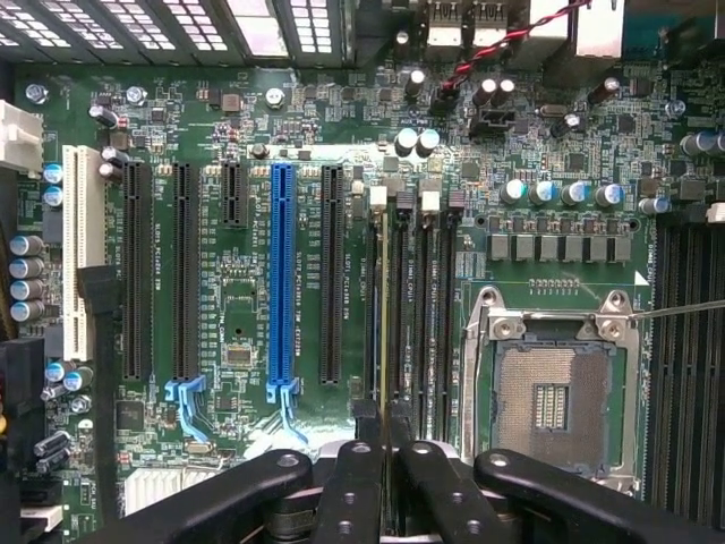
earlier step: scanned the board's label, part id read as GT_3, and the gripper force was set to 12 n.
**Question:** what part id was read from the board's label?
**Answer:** GT_3

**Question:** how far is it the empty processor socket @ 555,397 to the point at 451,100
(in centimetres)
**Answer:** I get 13.2 centimeters.

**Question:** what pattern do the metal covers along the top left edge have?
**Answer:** they have a grid of small holes.

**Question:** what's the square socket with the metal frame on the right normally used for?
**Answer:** holding a computer processor

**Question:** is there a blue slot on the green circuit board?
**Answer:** yes, there's a long blue slot on the board.

